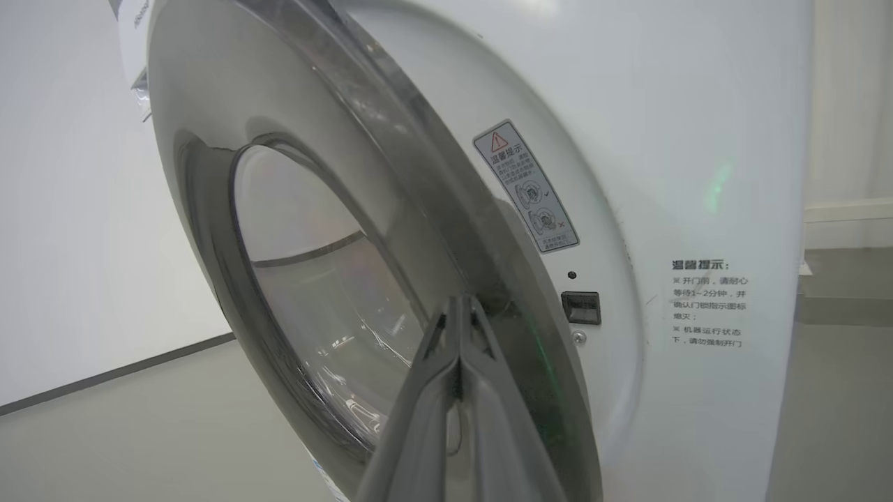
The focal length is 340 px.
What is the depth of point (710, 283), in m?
0.172
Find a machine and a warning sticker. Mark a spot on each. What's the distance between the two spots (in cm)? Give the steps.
Machine: at (531, 154), depth ~ 21.3 cm
Warning sticker: at (500, 145), depth ~ 22.1 cm
Gap across the image ~ 2.0 cm
Depth gap = 22.1 - 21.3 = 0.8 cm
Total distance = sqrt(gap across the image**2 + depth gap**2) = sqrt(2.0**2 + 0.8**2) = 2.2 cm
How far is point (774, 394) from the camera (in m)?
0.178
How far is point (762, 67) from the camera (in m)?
0.128
